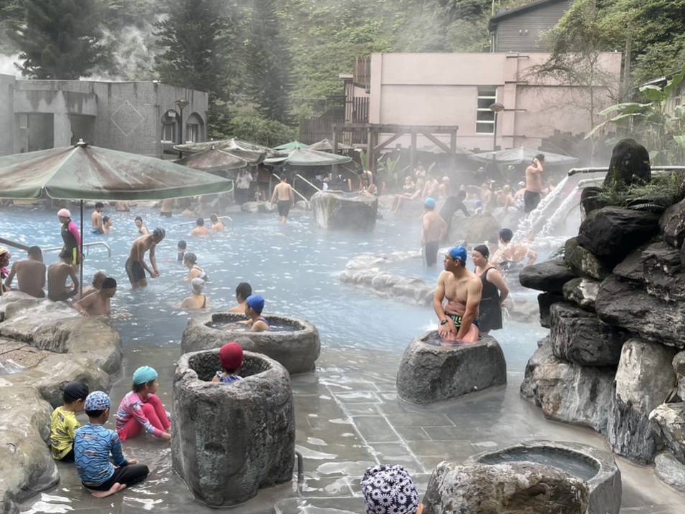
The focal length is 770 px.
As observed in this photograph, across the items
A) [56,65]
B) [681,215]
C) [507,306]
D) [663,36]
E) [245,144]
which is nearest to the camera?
[681,215]

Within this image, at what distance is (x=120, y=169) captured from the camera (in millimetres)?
9123

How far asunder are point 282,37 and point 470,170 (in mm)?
21320

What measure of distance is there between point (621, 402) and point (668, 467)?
27.5 inches

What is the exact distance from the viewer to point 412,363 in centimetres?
774

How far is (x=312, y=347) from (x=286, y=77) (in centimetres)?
3789

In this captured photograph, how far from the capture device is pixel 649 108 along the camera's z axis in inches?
675

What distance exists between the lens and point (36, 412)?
5.85 metres

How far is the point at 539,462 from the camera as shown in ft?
18.7

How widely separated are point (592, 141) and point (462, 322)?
20.4 meters

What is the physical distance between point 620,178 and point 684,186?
2.42 feet

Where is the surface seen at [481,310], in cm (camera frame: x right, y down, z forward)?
(159, 61, 906)

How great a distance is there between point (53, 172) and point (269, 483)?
4826 millimetres

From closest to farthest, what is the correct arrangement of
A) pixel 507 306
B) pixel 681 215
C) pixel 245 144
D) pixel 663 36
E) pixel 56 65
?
pixel 681 215 → pixel 507 306 → pixel 245 144 → pixel 663 36 → pixel 56 65

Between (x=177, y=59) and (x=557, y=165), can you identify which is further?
(x=177, y=59)

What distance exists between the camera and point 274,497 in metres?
5.58

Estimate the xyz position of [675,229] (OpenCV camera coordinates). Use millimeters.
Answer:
(2595, -220, 6230)

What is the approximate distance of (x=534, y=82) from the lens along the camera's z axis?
2940cm

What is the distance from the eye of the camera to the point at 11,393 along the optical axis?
6.06 metres

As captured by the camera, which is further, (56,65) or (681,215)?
(56,65)

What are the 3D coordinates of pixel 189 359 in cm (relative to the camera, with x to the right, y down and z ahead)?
(-128, 85, 642)

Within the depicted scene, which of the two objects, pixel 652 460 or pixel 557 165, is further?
pixel 557 165

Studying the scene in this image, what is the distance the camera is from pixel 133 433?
21.3ft
